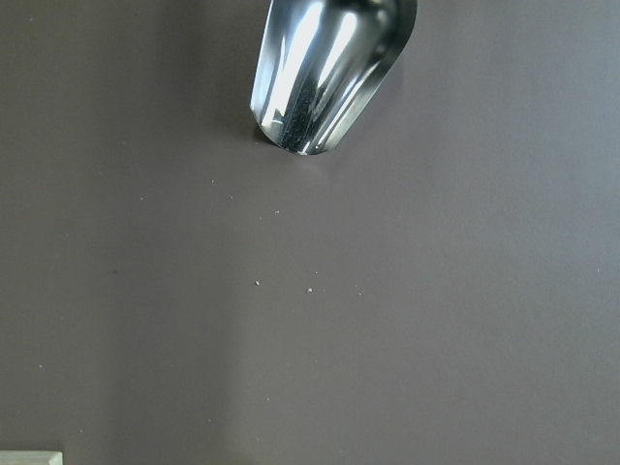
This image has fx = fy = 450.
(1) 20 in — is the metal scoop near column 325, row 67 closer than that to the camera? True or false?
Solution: true
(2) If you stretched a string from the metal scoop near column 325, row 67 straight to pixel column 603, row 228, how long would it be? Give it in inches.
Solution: 9.5 in
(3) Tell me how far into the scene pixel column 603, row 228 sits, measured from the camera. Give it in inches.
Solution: 13.5 in
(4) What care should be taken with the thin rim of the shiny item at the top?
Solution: Avoid pressing on or bending its edge.
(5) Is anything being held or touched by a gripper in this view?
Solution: No gripper fingers can be clearly seen holding anything, so a grasp can't be confirmed from this view.
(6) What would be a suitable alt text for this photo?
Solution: A shiny, curved metal object extends over a plain dark surface dotted with a few tiny specks.
